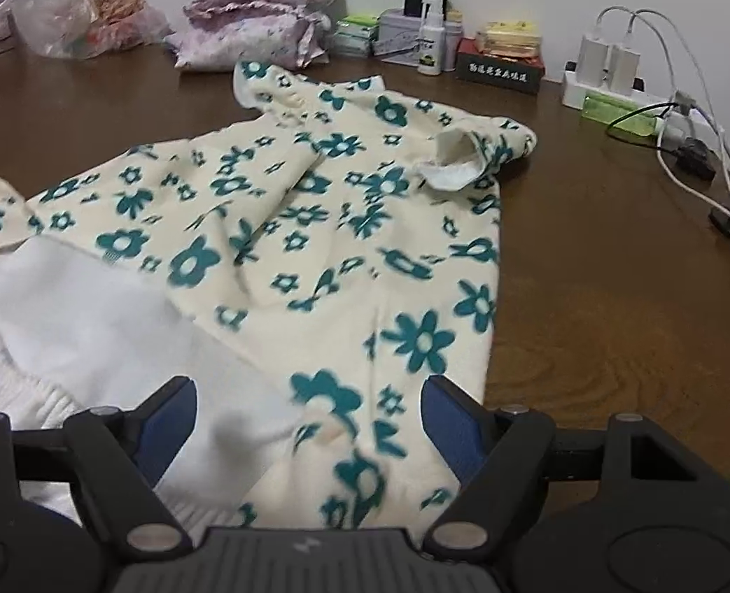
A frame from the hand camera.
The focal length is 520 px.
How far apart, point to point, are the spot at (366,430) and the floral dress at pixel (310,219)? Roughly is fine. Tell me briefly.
Just about 15cm.

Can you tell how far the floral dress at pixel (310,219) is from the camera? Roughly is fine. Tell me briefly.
30cm, roughly.

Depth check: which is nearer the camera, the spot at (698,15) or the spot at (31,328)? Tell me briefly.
The spot at (31,328) is closest.

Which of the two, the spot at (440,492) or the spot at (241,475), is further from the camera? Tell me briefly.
It would be the spot at (440,492).

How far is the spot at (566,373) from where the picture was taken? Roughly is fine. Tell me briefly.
That's 23cm.

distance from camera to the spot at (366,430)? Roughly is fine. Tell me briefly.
Estimated at 19cm.

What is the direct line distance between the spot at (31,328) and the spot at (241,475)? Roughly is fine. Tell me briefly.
Around 10cm.

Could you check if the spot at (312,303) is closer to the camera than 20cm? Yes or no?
no

